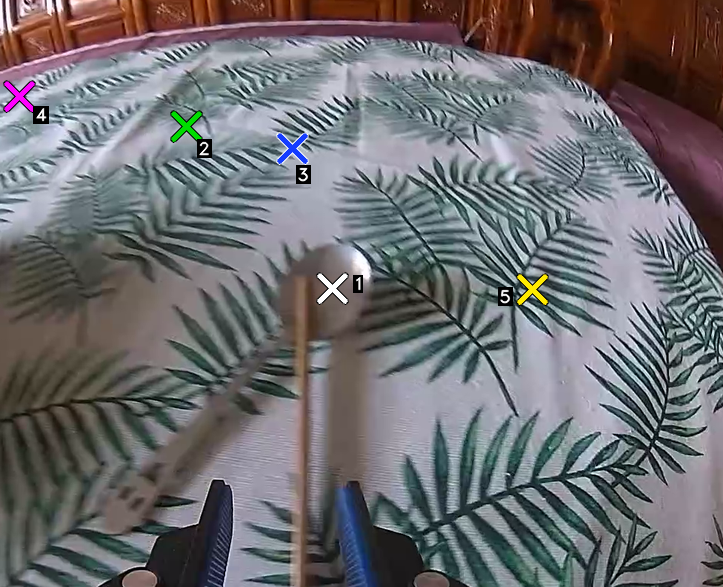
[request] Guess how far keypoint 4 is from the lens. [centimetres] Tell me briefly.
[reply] Approximately 48.0cm.
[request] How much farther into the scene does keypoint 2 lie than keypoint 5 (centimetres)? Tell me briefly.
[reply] 11.0cm, approximately.
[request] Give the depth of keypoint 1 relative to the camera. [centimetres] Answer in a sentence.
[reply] It's 20.9cm away.
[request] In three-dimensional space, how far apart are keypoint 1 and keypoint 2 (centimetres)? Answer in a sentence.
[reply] They're about 23.8cm apart.
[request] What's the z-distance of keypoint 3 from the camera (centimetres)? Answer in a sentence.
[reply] That's 32.1cm.
